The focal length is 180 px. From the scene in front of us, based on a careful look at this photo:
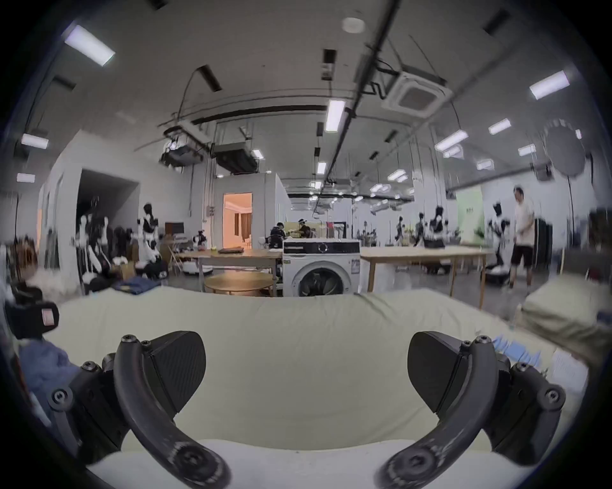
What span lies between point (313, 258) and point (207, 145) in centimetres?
565.3

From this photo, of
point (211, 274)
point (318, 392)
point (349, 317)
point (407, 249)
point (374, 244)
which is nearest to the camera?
point (318, 392)

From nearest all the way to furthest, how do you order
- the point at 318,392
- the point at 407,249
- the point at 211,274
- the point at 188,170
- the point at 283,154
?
1. the point at 318,392
2. the point at 407,249
3. the point at 211,274
4. the point at 188,170
5. the point at 283,154

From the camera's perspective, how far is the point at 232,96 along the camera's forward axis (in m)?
3.253

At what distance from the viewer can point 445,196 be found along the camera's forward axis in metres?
5.164

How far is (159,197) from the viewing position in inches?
159.96

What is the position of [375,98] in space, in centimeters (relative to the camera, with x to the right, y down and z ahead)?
(212.0, -445.5, 408.7)

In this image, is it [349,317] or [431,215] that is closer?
[349,317]

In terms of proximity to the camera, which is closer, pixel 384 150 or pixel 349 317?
pixel 349 317

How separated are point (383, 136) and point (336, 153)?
2.793 m

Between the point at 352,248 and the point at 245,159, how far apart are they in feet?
16.494

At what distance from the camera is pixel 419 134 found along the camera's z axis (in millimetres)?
5189

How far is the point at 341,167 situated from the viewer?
8.432 m

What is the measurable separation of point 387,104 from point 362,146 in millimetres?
5757

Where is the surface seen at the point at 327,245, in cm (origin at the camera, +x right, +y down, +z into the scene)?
(15.5, 0.7, 131.5)

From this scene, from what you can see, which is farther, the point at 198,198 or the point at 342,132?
the point at 198,198

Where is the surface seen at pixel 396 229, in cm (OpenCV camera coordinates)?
(343.8, -59.1, 630.4)

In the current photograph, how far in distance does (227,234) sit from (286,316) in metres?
6.515

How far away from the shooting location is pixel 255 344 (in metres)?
0.473

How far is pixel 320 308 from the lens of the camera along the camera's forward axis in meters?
0.764

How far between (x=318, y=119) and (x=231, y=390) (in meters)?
7.319

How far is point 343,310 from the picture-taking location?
72.3 cm

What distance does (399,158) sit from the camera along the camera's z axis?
6627mm
